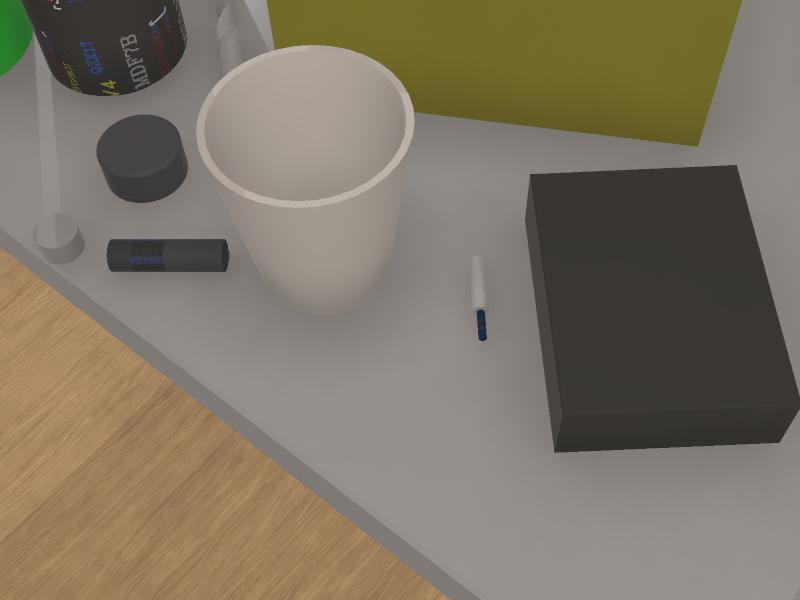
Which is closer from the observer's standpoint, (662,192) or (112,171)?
(662,192)

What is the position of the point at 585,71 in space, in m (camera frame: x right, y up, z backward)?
(0.082, 0.101, -0.479)

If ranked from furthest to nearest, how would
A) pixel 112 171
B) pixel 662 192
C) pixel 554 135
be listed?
pixel 554 135, pixel 112 171, pixel 662 192

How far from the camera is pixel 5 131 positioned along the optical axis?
521 mm

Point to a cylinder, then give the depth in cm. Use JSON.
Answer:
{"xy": [142, 158], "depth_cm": 48.3}

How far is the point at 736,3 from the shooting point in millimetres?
434

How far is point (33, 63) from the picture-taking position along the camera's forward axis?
547 mm

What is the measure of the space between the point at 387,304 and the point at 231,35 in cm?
17.2

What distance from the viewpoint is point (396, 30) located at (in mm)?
480

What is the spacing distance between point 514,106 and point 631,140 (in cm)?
5.7

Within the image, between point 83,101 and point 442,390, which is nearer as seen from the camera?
point 442,390

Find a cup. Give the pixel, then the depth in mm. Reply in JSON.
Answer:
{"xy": [307, 153], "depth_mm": 459}

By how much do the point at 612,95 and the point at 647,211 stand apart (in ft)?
0.23

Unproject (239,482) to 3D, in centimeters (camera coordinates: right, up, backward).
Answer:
(-18.0, -20.5, -121.7)

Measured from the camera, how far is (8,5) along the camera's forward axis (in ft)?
1.73

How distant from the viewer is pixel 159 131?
491mm

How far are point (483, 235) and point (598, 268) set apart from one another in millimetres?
68

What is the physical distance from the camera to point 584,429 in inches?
15.90

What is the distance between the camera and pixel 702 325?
0.41 metres
